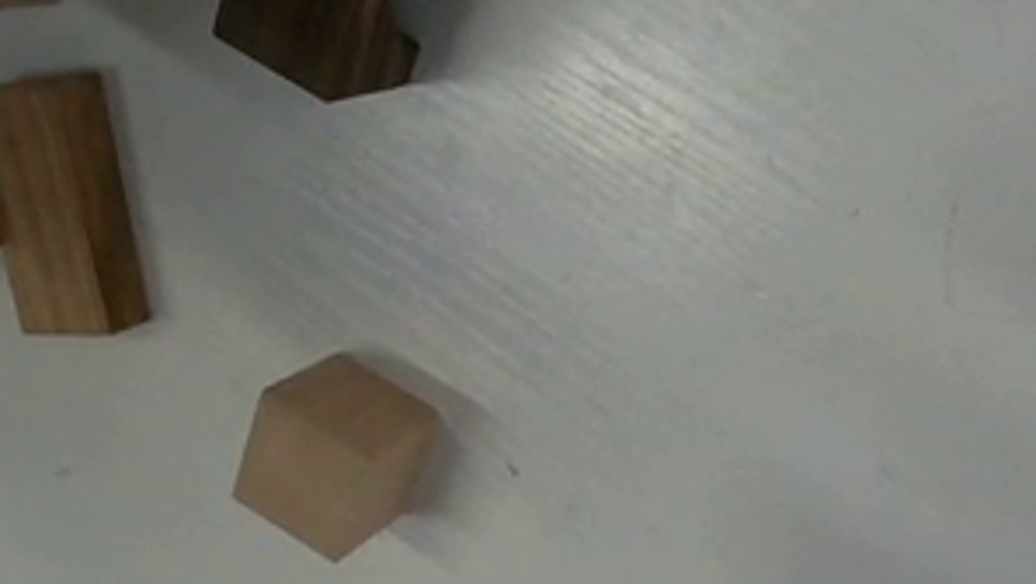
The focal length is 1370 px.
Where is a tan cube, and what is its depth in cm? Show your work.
Position in the image: (342, 443)
Edge pixels: (259, 408), (411, 501)
Apparent size = sqrt((411 - 259)**2 + (501 - 408)**2) = 178 px
Real size ~ 4.1 cm
Depth = focal length * real size / apparent size = 1370 * 4.1 / 178 = 31.6 cm
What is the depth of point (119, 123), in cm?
31.8
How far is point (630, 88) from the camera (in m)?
0.261
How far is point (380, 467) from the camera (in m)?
0.292
